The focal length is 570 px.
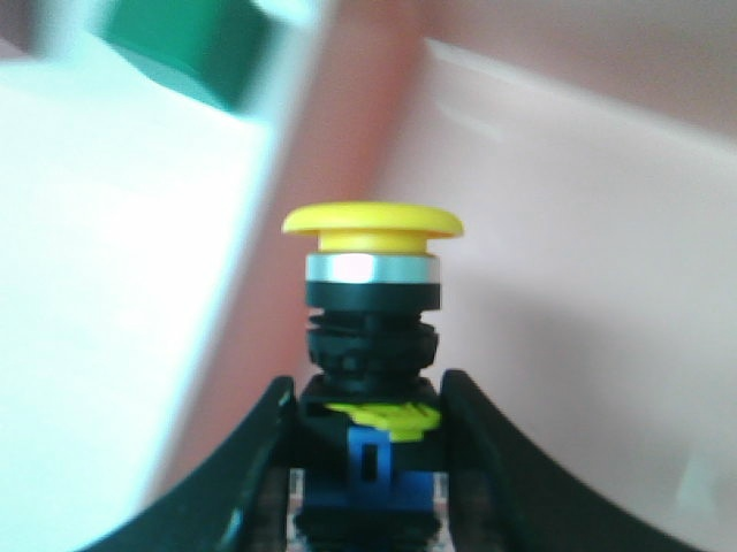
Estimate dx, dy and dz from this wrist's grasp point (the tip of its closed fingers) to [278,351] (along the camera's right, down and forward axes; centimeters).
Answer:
(-3.8, 0.4, 11.2)

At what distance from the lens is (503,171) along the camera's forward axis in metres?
0.26

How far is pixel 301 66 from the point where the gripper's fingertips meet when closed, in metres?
0.11

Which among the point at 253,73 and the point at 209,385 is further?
the point at 253,73

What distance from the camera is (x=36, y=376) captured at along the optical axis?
28.5 cm

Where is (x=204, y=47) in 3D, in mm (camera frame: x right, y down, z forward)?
(-67, -89, 237)

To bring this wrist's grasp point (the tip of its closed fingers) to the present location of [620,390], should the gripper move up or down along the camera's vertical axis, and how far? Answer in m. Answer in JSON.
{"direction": "down", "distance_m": 0.023}

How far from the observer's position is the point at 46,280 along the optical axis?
28.9 centimetres

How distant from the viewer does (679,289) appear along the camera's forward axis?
0.806 ft

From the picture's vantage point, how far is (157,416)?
0.28m

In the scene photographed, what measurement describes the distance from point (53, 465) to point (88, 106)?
7.12 inches

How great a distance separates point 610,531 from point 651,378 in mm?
204

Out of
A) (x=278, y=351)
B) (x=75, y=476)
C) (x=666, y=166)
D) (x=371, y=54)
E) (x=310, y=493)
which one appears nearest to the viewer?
(x=310, y=493)

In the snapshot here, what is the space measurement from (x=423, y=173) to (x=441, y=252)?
0.04m

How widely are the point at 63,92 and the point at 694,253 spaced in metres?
0.32

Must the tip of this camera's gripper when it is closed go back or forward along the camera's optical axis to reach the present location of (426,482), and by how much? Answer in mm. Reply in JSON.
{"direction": "back", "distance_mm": 42}

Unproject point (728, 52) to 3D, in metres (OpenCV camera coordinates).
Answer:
(0.125, -0.072, 0.196)

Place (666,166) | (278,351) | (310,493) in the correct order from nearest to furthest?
(310,493) → (278,351) → (666,166)

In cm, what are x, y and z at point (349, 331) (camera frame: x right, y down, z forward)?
(-0.3, 1.3, 10.6)

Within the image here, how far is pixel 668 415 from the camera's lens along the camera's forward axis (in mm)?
241

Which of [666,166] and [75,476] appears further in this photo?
[75,476]

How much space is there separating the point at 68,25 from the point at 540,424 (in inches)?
12.09

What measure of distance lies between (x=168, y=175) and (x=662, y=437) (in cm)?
25.7

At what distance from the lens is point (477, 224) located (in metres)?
0.26

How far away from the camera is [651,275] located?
248mm

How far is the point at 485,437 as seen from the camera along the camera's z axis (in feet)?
0.28

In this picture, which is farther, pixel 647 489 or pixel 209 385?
pixel 647 489
